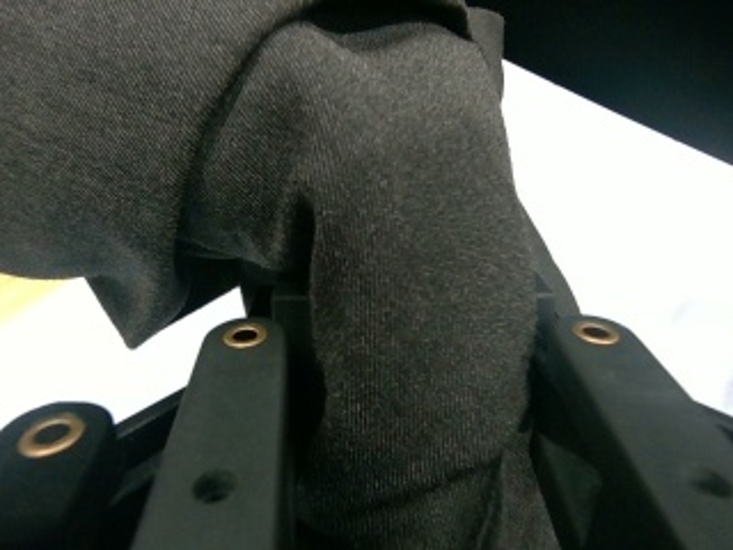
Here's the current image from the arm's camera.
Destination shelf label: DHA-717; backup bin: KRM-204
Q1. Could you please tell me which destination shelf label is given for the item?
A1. DHA-717

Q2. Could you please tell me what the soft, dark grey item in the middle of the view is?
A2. A piece of fabric

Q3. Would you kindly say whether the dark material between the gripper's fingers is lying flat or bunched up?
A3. It is bunched up and folded over.

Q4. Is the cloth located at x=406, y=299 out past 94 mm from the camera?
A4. no

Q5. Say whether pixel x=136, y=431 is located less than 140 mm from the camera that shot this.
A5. yes

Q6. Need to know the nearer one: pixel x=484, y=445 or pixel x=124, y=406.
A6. pixel x=484, y=445

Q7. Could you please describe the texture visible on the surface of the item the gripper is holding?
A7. Fine woven ribbed lines

